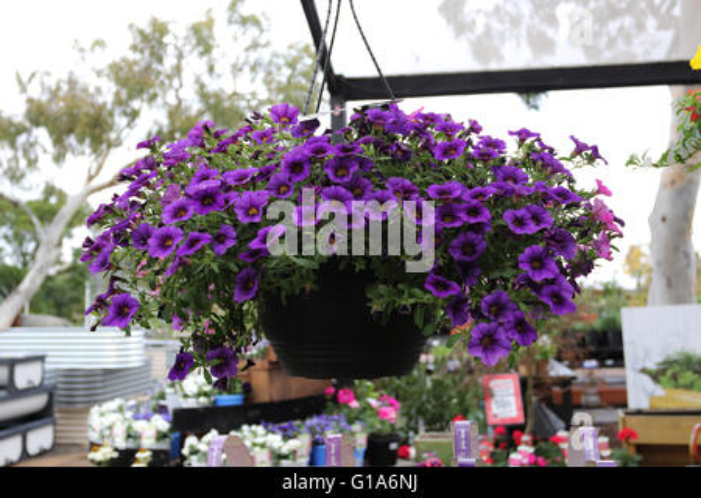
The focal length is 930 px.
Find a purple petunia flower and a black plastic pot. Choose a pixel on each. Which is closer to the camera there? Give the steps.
Purple petunia flower: at (489, 343), depth ≈ 129.7 cm
Black plastic pot: at (340, 330), depth ≈ 142.8 cm
Depths: 129.7 < 142.8
Closer: purple petunia flower
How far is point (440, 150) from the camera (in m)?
1.446
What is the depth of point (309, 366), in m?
1.466
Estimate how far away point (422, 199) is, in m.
1.347
